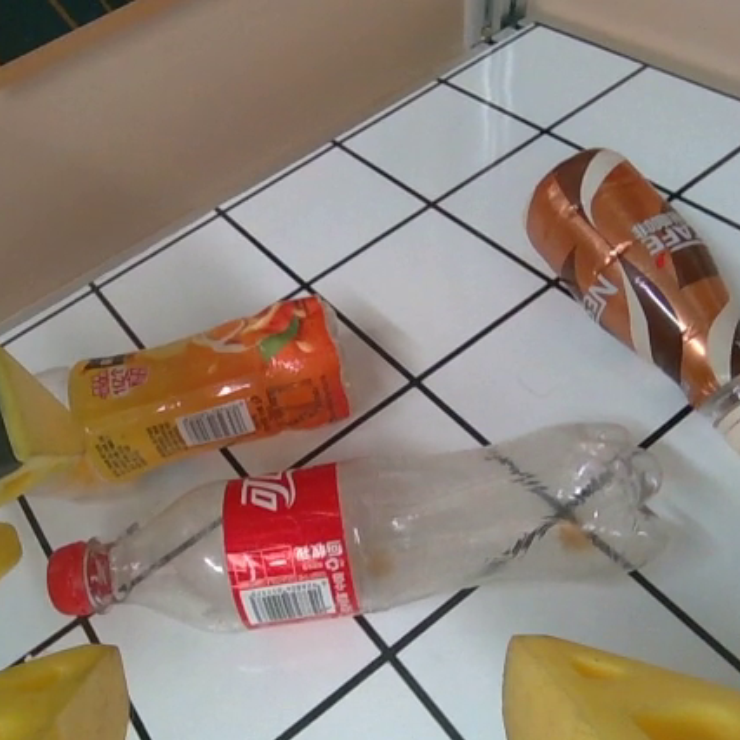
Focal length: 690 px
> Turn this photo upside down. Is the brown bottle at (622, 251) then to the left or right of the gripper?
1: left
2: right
1
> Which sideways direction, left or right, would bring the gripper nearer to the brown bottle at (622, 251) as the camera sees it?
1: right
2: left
1
